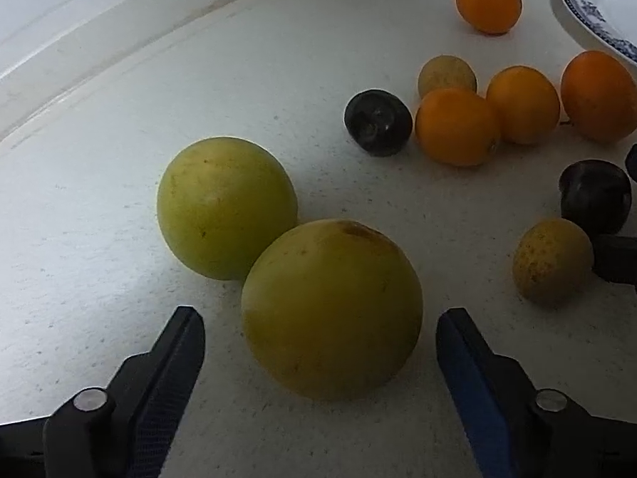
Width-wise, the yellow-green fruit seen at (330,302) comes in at 45 millimeters.
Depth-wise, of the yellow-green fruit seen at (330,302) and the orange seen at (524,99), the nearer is the yellow-green fruit.
